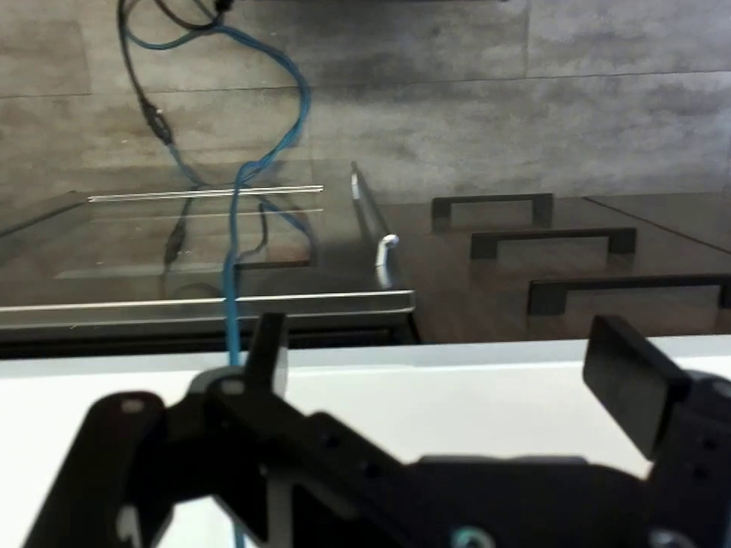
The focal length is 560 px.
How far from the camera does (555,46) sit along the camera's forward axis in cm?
120.6

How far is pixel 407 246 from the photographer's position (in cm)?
83.7

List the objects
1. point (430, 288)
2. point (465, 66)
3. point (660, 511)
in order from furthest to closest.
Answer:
point (465, 66), point (430, 288), point (660, 511)

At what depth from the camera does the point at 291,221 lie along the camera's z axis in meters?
0.78

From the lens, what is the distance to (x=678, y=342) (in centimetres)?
45.7

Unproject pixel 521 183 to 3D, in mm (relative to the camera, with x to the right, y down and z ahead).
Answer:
(350, -205, 1282)

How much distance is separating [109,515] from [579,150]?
133.2 cm

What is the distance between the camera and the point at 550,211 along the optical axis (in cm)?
104.2

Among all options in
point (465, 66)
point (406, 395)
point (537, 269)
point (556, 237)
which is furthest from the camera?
point (465, 66)

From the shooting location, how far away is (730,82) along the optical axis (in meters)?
1.25

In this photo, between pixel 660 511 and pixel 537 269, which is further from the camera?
pixel 537 269

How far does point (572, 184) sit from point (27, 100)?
1202 mm

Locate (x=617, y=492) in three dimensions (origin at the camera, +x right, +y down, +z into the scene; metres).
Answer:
(0.039, 0.034, 0.090)

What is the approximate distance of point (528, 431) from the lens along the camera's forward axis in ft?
1.43

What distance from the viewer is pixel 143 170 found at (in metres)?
1.20

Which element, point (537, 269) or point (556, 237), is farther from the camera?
point (556, 237)

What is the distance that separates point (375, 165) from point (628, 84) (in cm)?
56.5

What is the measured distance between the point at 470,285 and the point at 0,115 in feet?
3.55

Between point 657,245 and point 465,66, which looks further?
point 465,66

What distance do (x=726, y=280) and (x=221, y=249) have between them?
515mm

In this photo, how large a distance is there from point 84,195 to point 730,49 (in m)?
1.37

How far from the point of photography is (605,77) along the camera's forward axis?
1231 mm

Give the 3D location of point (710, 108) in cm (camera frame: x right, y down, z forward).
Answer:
(74.6, -36.0, 126.6)
